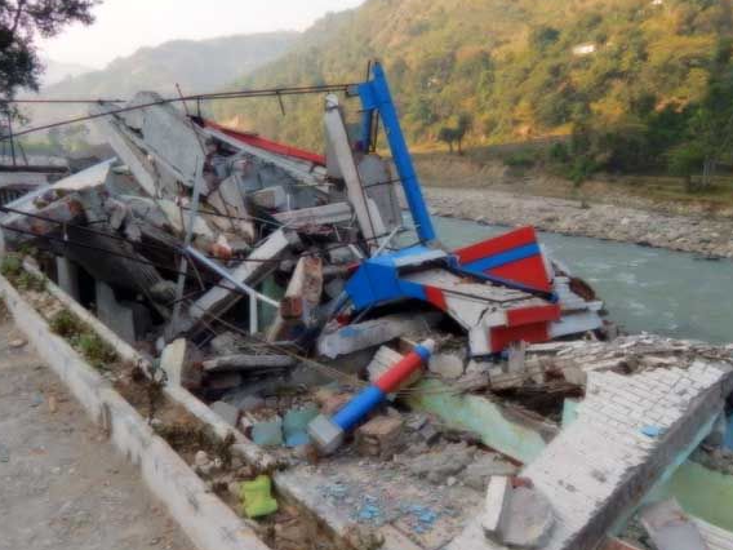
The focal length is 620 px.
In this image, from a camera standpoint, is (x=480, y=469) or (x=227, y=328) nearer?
(x=480, y=469)

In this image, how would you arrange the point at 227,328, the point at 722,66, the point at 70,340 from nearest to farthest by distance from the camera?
the point at 70,340
the point at 227,328
the point at 722,66

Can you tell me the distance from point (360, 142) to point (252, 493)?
7475mm

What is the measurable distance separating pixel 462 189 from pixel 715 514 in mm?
31242

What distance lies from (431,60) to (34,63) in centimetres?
4966

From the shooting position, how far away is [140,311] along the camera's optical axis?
8.00m

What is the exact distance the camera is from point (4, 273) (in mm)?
5933

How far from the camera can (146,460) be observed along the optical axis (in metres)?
2.93

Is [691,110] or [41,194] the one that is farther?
[691,110]

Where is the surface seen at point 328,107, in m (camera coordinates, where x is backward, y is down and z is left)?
(-9.07, -2.45, 0.56)

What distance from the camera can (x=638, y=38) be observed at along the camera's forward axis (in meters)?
42.4

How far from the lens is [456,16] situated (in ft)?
263

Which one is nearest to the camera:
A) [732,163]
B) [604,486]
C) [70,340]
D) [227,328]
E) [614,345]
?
[604,486]

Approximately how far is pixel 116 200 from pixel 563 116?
38.6 m

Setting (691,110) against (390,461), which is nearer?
(390,461)

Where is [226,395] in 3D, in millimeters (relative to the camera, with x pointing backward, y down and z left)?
(-6199, 1217, 1414)

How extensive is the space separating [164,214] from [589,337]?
5400mm

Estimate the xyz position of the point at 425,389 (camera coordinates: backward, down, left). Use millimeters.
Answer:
(-5947, 1098, -562)

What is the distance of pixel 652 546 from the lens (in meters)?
3.37

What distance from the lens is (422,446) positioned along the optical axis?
17.0 ft

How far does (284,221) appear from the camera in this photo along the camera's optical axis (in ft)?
27.2

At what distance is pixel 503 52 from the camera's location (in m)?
57.5

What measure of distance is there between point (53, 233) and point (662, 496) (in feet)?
21.5
